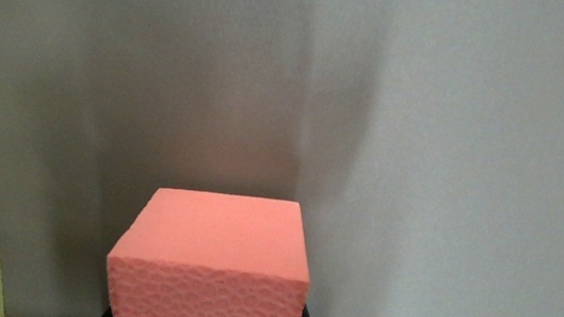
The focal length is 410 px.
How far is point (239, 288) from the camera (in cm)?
11.8
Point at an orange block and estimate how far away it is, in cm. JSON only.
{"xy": [207, 270], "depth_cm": 11.6}
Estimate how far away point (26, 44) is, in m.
0.167
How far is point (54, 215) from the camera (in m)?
0.192
